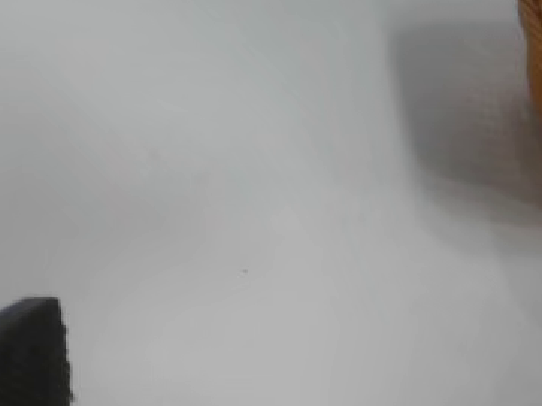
distance from camera to the point at <396, 129> (mm): 495
distance camera to the point at <11, 351> (mm): 103
viewer distance to the point at <175, 282> (mm): 423
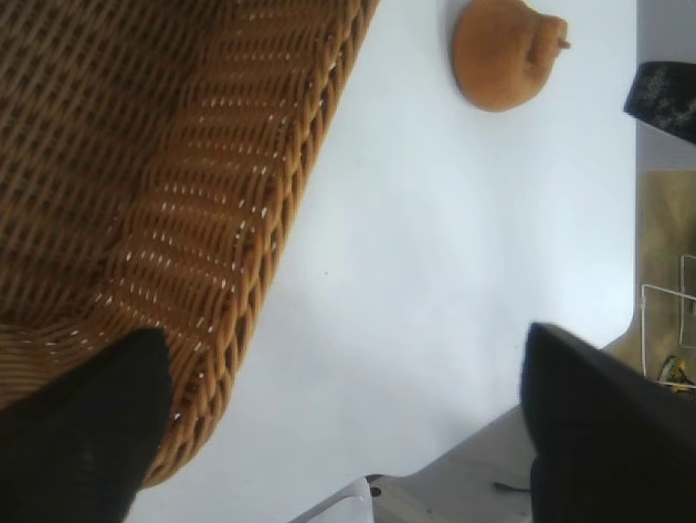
distance from camera to the point at <20, 129> (mm): 224
distance camera to the point at <133, 53> (mm): 248
viewer distance to the point at <632, 435> (mm): 83
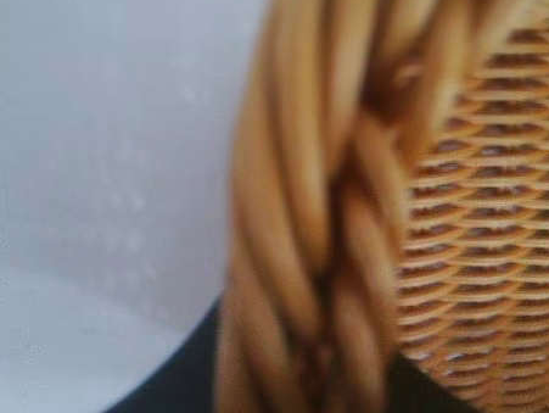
distance from camera to the point at <520, 117> (mm): 156
distance camera to the point at <423, 272> (mm): 165
viewer distance to the point at <483, 341> (mm): 179
